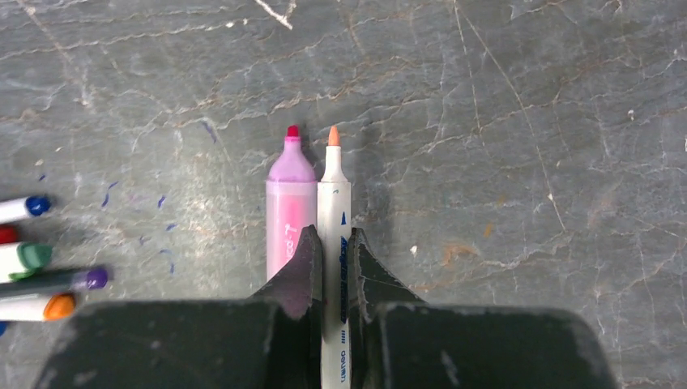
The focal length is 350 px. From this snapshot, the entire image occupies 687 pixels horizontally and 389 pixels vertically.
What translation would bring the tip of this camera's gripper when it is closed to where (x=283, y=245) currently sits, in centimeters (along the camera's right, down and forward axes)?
(-2.5, 0.6, 1.1)

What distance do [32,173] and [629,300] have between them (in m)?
0.31

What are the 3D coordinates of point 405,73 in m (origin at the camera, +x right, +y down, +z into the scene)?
(0.030, -0.057, 0.162)

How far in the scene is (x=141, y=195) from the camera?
171 millimetres

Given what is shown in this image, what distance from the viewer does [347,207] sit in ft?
0.47

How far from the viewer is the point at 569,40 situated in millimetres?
160

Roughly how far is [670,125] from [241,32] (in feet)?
0.68

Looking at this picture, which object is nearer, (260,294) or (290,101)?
(260,294)

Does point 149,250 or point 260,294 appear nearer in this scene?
point 260,294

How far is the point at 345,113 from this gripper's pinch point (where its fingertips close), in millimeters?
58

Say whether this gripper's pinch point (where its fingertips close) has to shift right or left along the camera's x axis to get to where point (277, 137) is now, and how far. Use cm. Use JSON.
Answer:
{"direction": "left", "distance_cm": 2.9}

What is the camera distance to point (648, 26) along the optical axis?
15.9 centimetres

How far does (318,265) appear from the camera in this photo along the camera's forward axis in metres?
0.10

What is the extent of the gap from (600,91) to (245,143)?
170mm

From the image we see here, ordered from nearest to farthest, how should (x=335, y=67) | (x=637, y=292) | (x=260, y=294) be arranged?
(x=260, y=294), (x=335, y=67), (x=637, y=292)

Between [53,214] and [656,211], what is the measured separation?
0.30 m

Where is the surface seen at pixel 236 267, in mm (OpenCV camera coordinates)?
(-54, 37, 178)

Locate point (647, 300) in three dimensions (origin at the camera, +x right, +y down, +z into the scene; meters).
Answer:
(0.161, 0.055, 0.183)

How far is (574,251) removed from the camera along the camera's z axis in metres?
0.18

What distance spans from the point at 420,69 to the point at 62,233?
0.633ft

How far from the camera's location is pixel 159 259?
0.579 ft

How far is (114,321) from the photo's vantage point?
0.03 metres

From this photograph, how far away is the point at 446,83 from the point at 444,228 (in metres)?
0.07

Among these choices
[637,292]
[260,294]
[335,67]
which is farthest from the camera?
[637,292]

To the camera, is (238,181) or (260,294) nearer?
(260,294)

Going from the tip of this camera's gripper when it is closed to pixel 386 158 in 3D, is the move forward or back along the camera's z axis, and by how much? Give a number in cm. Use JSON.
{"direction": "forward", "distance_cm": 1.9}

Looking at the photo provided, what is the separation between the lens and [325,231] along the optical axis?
0.14 metres
